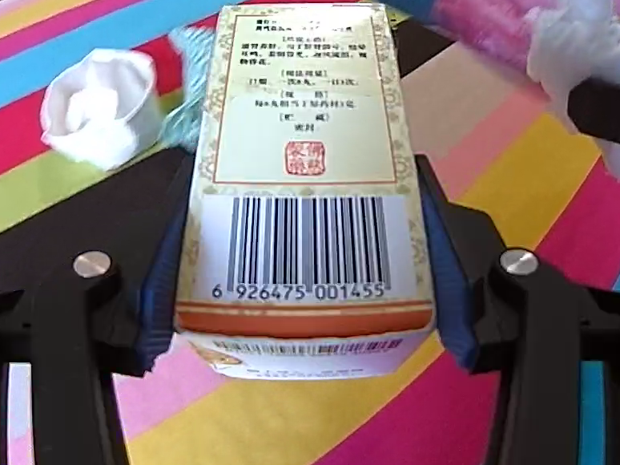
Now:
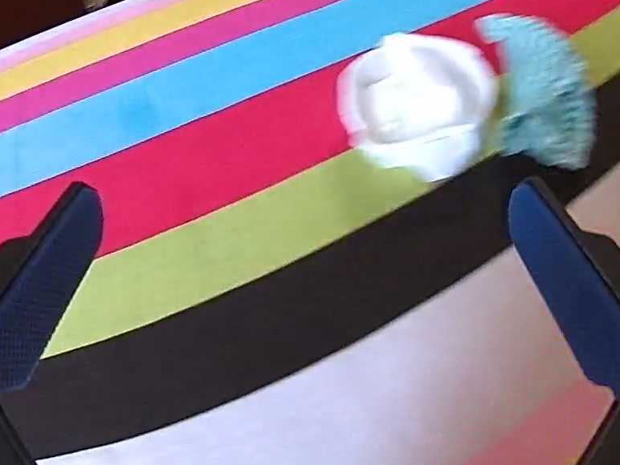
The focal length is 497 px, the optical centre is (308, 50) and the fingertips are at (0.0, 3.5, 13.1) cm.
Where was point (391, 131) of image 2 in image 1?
[75, 129]
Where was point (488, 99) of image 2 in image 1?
[139, 98]
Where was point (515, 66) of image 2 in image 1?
[187, 71]
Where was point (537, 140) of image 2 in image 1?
[186, 132]
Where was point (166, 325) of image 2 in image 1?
out of view
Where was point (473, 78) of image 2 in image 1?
[130, 83]
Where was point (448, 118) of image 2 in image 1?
[111, 114]
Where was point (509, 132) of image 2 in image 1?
[170, 127]
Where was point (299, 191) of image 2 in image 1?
[17, 178]
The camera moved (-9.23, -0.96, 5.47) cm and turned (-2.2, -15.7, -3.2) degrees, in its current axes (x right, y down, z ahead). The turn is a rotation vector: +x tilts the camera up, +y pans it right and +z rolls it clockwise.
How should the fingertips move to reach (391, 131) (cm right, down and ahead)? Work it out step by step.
In image 1: (75, 129)
Lens distortion: too large to triangulate
Estimated depth ≈ 21.3 cm
Right of the camera = (x − centre x) × depth / focal length = (391 − 308) × 21.3 / 497 = 3.6 cm
Down from the camera = (y − centre y) × depth / focal length = (131 − 50) × 21.3 / 497 = 3.5 cm
From the fingertips = (right, down, depth) − fingertips = (3.6, 3.5, 21.3) − (0.0, 3.5, 13.1) = (3.6, 0.0, 8.2) cm
Would closing now pinch that exact spot? no
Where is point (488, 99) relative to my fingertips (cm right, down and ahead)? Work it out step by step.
In image 1: (139, 98)
Lens distortion: too large to triangulate
Estimated depth ≈ 20.7 cm
Right of the camera ≈ 7.9 cm
Down from the camera ≈ 2.1 cm
From the fingertips = (right, down, depth) − fingertips = (7.9, 2.1, 20.7) − (0.0, 3.5, 13.1) = (7.9, -1.4, 7.6) cm
Would closing now pinch that exact spot? no
